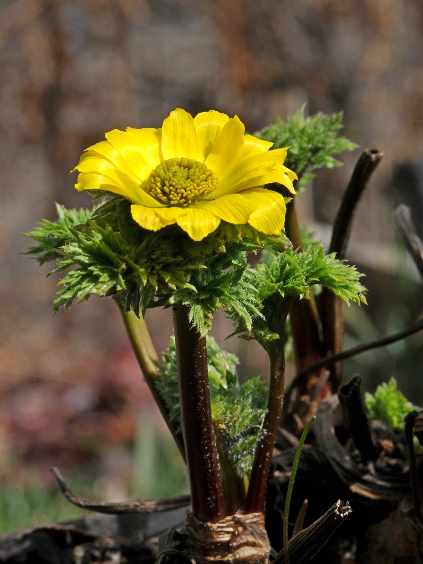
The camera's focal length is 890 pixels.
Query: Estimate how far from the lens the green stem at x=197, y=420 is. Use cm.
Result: 21.7 centimetres from the camera.
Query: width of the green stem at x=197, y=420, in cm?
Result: The green stem at x=197, y=420: about 0.7 centimetres.
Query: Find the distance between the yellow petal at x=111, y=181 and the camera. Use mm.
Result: I'd estimate 196 millimetres.
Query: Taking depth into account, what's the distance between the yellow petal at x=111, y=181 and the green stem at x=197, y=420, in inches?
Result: Best guess: 2.5 inches.
